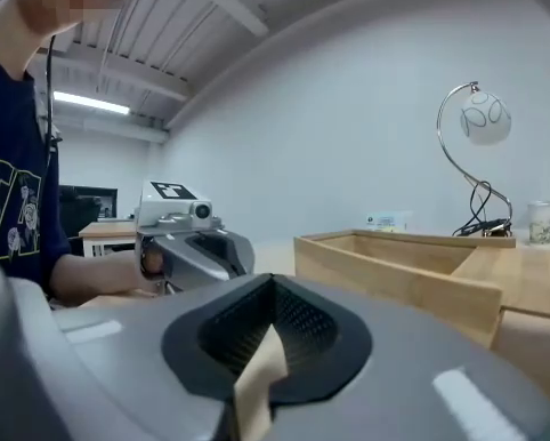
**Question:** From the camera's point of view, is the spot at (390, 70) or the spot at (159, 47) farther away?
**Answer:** The spot at (159, 47)

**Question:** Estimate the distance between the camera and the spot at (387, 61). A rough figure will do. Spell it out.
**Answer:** Seven hundred seventy-nine millimetres

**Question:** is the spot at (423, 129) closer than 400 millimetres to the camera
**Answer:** Nope

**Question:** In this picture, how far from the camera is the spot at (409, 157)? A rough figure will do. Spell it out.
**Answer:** Eight hundred sixty-one millimetres

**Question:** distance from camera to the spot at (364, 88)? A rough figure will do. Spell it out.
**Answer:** Nine hundred eighteen millimetres

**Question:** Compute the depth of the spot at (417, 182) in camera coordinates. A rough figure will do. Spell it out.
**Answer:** Eight hundred sixty-one millimetres

